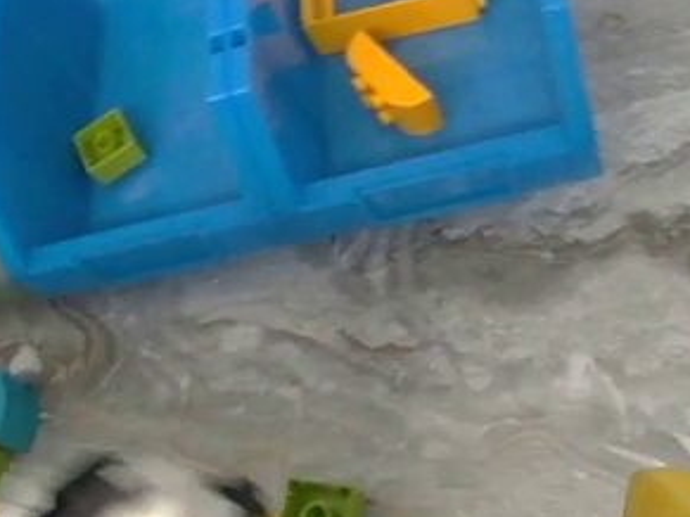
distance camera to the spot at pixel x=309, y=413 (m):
0.46
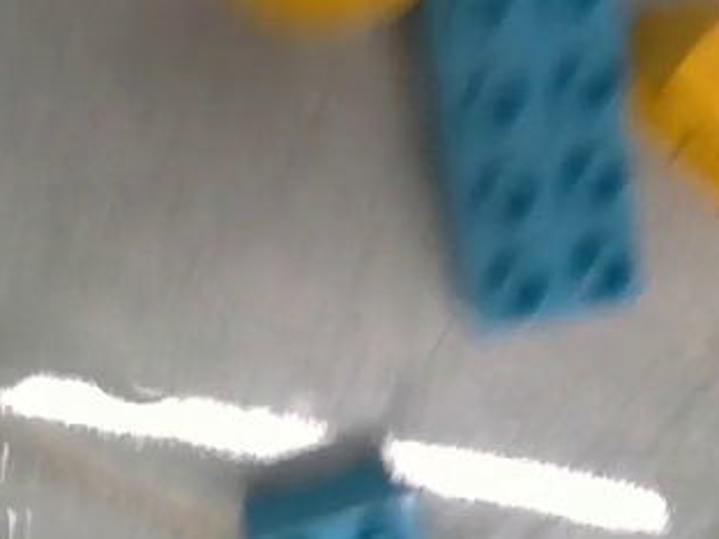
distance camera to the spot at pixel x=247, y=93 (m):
0.16
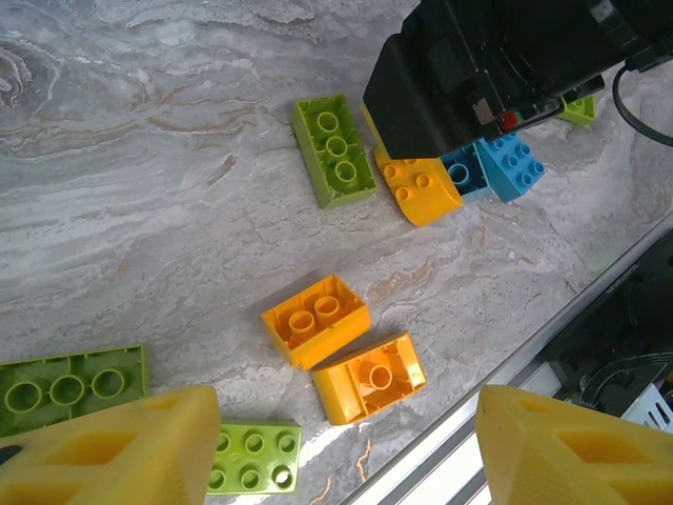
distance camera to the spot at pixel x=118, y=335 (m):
0.21
